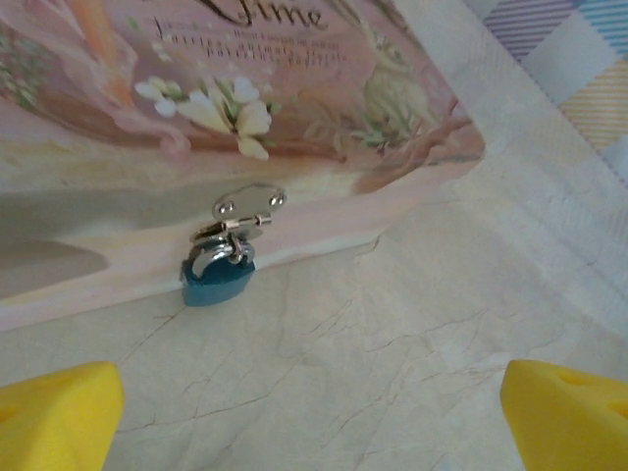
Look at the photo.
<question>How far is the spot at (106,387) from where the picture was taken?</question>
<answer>8.7 cm from the camera.</answer>
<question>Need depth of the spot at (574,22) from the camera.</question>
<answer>I'd estimate 52.1 cm.</answer>
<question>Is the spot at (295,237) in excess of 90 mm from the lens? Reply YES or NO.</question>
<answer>YES</answer>
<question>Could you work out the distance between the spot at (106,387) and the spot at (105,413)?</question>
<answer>Somewhere around 0.6 cm.</answer>
